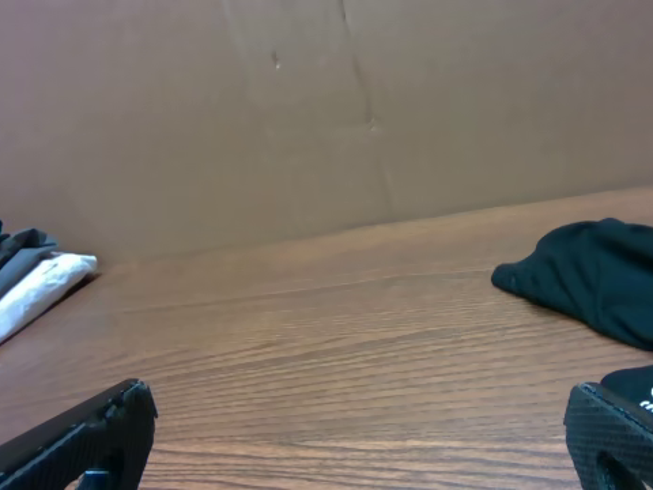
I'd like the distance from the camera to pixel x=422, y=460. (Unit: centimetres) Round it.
29 centimetres
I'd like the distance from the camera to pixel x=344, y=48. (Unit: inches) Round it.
22 inches
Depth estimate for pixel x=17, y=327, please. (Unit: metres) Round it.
0.64 metres
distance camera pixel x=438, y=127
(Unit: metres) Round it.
0.57 metres
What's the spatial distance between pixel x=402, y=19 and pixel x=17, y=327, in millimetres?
656 millimetres
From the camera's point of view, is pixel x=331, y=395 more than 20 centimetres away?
yes
